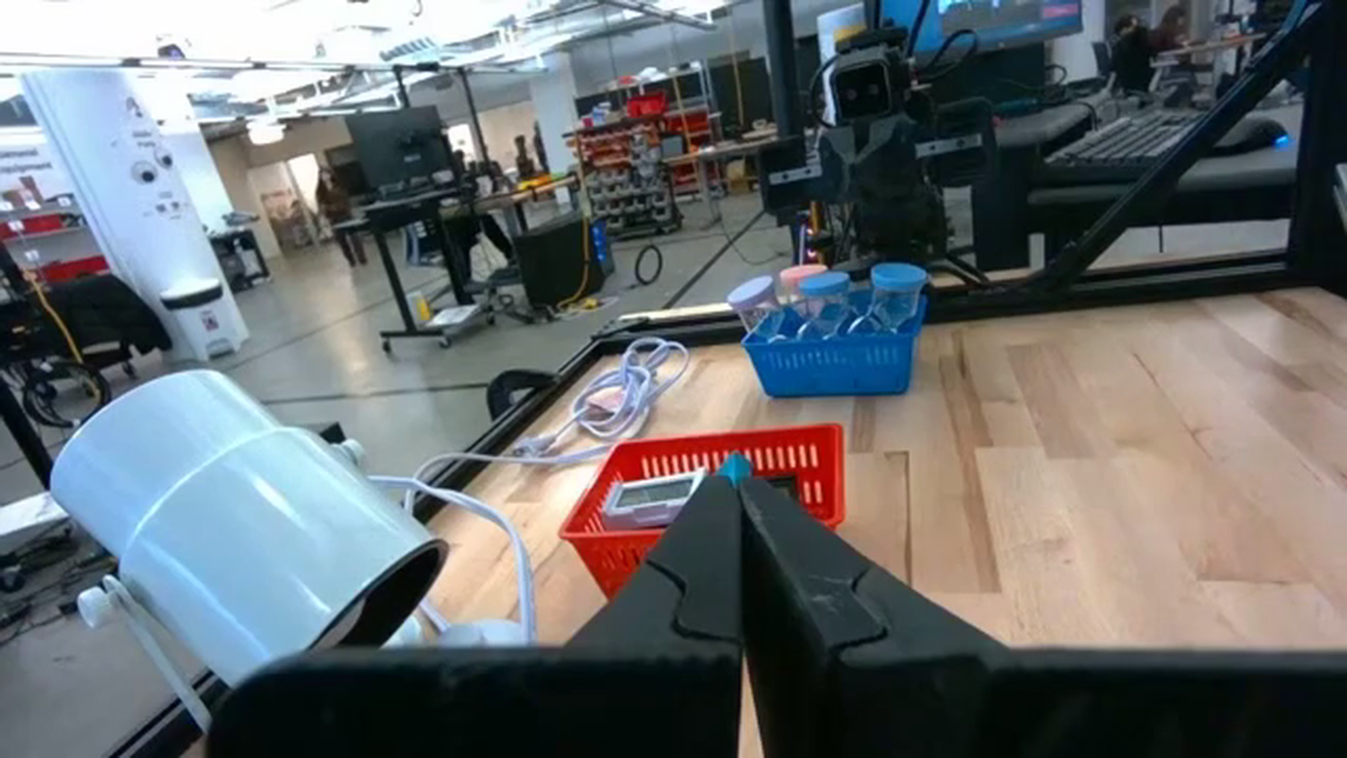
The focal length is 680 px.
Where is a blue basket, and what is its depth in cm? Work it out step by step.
Position in the image: (857, 365)
Edge pixels: (760, 379), (916, 344)
Size in pixels = sqrt((916 - 760)**2 + (379 - 344)**2) = 160 px
True size ~ 13.8 cm
Distance from the camera = focal length * true size / size in pixels = 680 * 13.8 / 160 = 58.6 cm
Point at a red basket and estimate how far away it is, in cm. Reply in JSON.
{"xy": [796, 451], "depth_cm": 43.5}
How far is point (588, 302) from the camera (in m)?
4.505
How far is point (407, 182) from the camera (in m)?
3.764
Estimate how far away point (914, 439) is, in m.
0.509
